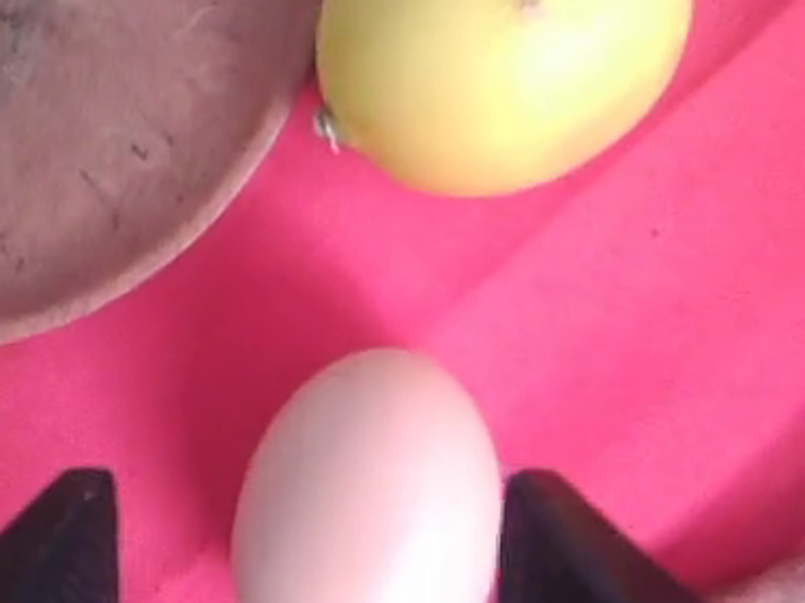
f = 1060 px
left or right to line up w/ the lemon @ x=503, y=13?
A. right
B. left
A.
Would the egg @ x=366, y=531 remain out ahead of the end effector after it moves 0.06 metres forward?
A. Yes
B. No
B.
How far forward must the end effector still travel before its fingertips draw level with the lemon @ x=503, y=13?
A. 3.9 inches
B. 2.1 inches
B.
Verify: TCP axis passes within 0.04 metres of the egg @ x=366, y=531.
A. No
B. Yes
B.
